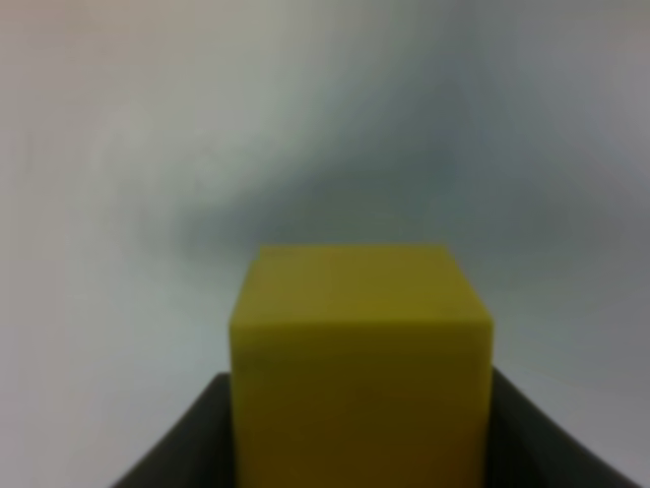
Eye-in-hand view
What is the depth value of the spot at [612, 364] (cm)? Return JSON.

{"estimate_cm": 18.9}

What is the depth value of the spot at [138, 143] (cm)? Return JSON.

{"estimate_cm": 17.8}

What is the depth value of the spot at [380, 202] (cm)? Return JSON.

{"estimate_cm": 18.0}

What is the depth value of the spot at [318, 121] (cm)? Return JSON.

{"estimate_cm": 17.6}

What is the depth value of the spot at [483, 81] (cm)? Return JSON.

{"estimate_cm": 17.3}

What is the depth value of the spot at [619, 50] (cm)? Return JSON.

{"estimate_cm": 17.0}

